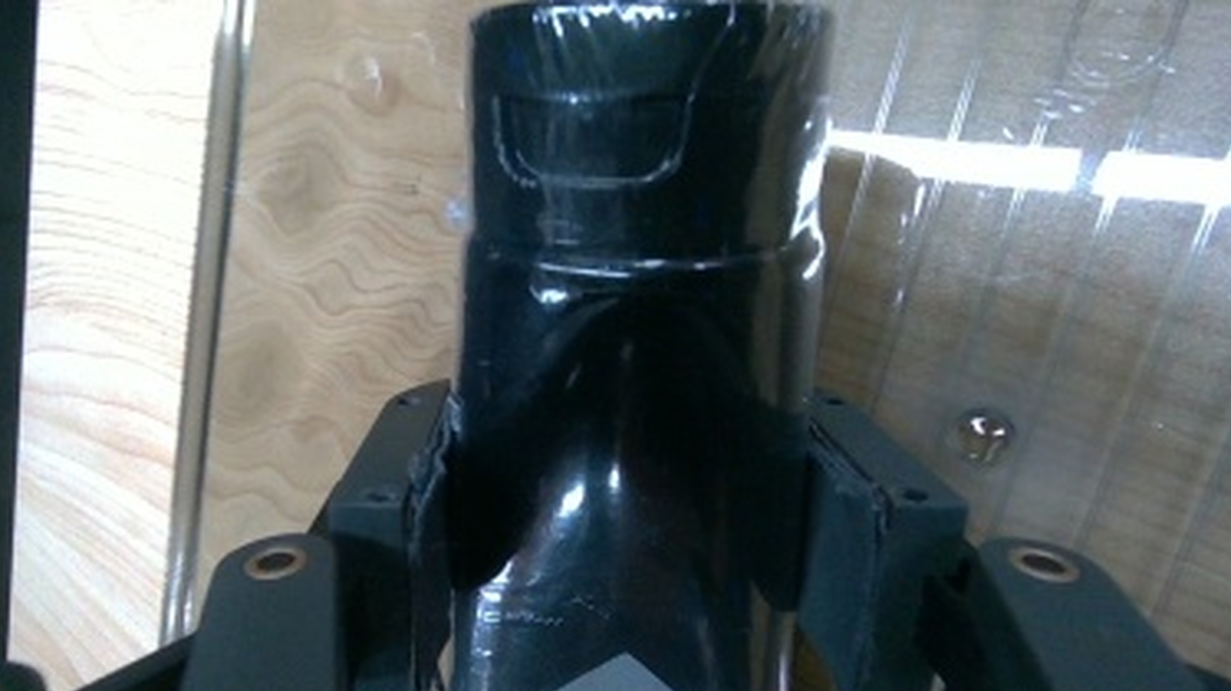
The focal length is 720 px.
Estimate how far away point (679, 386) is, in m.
0.073
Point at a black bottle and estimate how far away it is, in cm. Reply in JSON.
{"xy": [646, 248], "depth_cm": 6.9}
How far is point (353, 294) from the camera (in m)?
0.171
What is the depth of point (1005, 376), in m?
0.101
